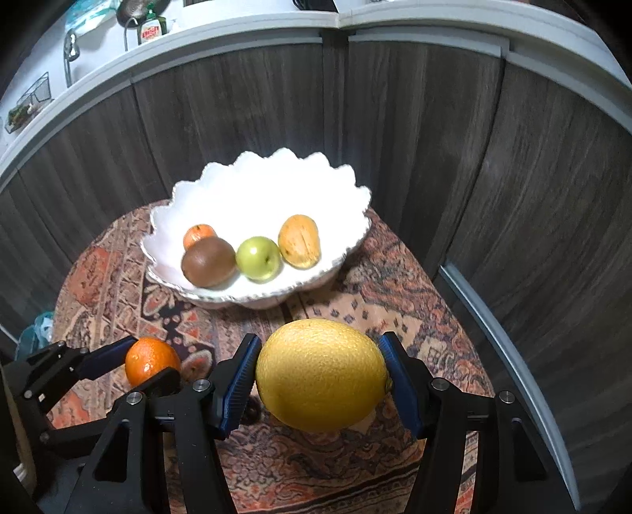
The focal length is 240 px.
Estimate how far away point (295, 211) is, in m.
0.345
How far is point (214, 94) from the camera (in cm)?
36.0
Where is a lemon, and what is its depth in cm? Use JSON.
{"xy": [321, 375], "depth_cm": 8.7}
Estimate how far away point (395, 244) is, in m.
0.310
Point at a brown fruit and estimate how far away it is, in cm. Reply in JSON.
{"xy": [209, 265], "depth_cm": 23.5}
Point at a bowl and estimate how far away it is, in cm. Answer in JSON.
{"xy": [247, 199], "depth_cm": 36.0}
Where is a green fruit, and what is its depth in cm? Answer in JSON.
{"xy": [257, 257], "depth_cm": 24.6}
